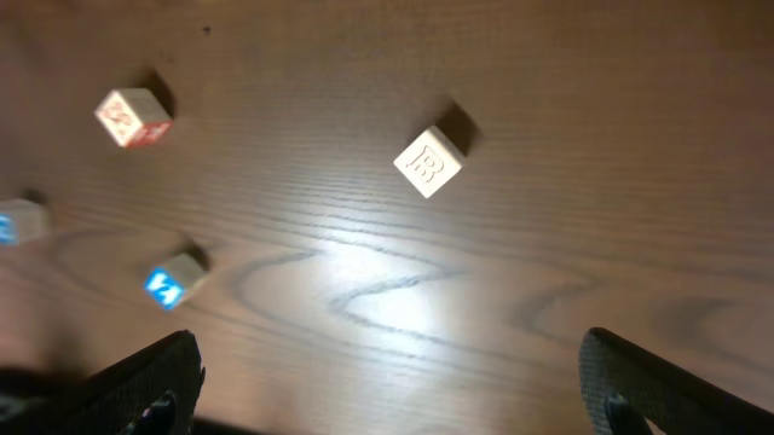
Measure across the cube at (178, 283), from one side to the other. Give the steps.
Physical size ≈ 3.4 cm
Edge pixels: (160, 265), (190, 295)
Apparent size = √((190 − 160)² + (295 − 265)²) = 42 px
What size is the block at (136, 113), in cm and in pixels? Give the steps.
Physical size ≈ 4.1 cm
Edge pixels: (110, 135), (155, 99)
Apparent size = √((155 − 110)² + (135 − 99)²) = 58 px
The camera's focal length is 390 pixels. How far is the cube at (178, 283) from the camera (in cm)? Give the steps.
Distance from the camera = focal length × physical size / apparent size = 390 × 3.4 / 42 = 31.6 cm
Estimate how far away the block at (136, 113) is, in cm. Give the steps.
Distance from the camera = focal length × physical size / apparent size = 390 × 4.1 / 58 = 27.6 cm
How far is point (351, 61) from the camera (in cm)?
25.4
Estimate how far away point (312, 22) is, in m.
0.25
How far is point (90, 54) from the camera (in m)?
0.30
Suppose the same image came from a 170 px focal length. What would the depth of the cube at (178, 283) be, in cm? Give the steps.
Distance from the camera = focal length × physical size / apparent size = 170 × 3.4 / 42 = 13.8 cm
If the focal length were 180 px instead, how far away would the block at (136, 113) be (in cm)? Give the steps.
Distance from the camera = focal length × physical size / apparent size = 180 × 4.1 / 58 = 12.7 cm
